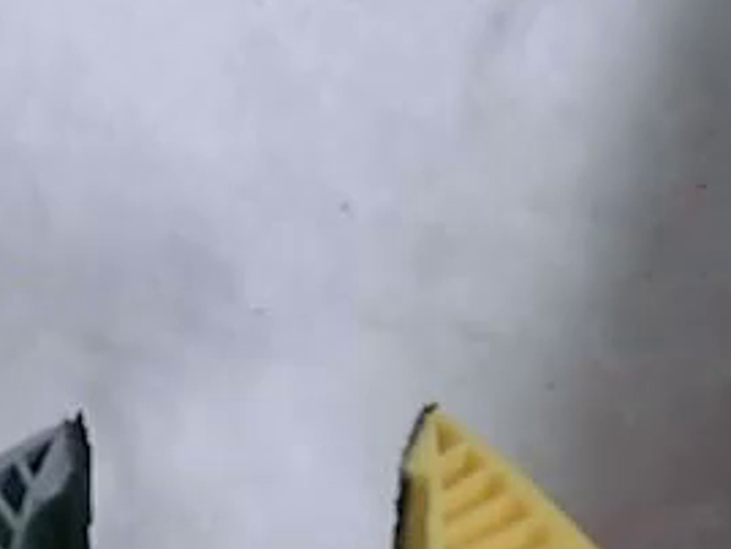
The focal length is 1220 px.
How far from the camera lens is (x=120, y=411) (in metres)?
0.151

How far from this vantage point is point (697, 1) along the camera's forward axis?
161 millimetres

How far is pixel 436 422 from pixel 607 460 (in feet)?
0.118

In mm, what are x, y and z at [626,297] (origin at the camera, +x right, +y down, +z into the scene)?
(32, 3, 159)

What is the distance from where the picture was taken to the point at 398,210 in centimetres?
15.6

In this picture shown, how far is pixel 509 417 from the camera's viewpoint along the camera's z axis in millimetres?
157

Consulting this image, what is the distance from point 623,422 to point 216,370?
0.167 feet

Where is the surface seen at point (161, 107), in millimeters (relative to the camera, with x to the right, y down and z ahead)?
(-25, -21, 152)

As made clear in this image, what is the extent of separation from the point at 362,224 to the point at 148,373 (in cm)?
3.3

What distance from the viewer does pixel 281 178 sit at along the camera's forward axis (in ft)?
0.505

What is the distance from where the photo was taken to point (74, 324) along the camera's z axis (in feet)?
0.493

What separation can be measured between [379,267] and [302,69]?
27 mm

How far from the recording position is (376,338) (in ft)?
0.509

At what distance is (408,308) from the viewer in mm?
156

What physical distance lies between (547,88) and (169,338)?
57mm

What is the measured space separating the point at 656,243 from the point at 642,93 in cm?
1.9

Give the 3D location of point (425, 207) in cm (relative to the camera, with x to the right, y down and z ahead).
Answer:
(0.7, -0.8, 15.6)

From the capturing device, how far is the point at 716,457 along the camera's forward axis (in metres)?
0.160
